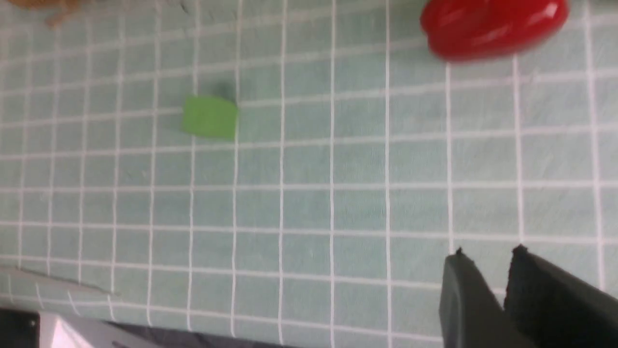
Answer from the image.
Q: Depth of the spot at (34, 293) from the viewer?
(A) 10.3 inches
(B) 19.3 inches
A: B
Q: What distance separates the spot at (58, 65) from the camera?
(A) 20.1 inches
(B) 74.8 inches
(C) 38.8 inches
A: A
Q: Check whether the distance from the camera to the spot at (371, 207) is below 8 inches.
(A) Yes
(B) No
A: B
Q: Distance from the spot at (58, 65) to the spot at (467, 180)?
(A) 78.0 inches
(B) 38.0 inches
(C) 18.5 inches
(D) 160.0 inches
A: C
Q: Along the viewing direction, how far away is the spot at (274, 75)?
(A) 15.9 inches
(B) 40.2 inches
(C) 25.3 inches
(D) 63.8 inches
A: A
